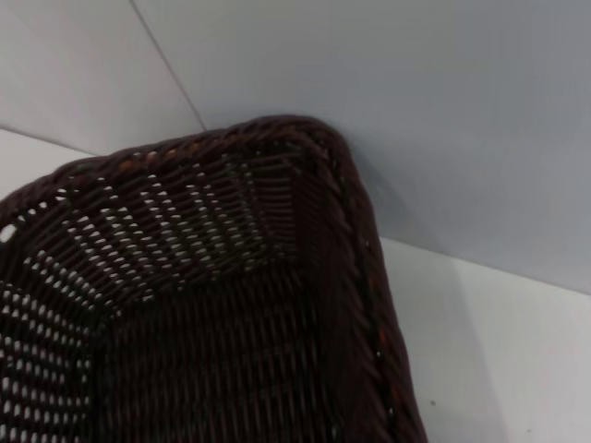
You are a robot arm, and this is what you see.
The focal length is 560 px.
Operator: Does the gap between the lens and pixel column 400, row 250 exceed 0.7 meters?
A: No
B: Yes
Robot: A
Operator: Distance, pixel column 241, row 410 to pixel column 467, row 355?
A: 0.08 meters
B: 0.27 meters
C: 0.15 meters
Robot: C
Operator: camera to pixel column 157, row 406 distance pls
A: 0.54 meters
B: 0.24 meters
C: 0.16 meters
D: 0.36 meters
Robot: D
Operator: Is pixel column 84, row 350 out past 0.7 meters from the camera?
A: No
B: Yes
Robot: A
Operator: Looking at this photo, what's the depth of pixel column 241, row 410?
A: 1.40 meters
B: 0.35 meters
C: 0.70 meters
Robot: B
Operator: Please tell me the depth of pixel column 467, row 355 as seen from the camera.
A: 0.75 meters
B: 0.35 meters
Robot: B
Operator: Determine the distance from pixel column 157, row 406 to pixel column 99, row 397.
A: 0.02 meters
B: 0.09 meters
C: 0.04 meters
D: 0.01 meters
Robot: C
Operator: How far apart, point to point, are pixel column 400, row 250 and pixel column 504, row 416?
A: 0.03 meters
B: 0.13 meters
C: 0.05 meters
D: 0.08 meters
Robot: B
